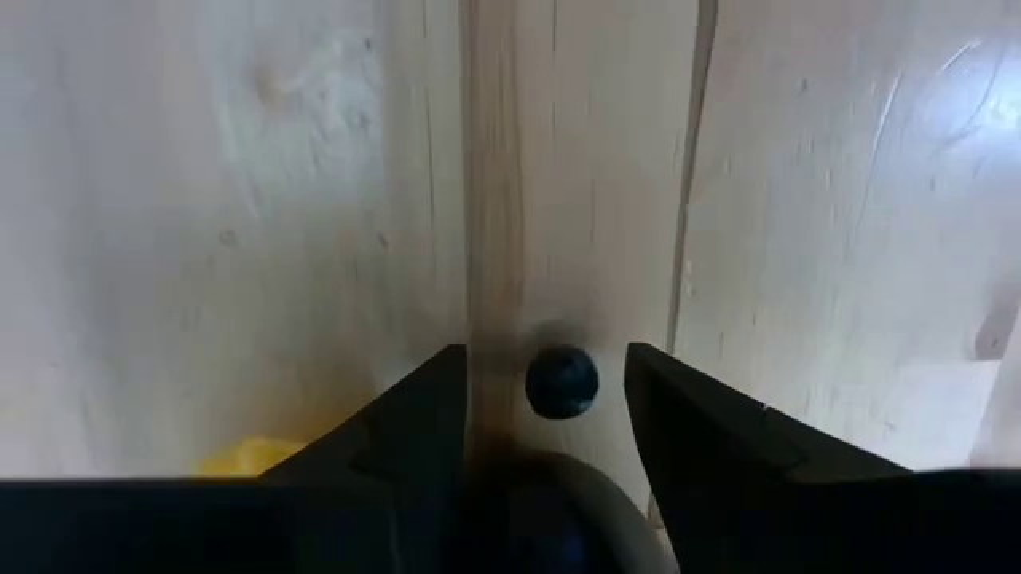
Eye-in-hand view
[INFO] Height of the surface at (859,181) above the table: 0.00 meters
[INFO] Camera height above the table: 0.10 meters
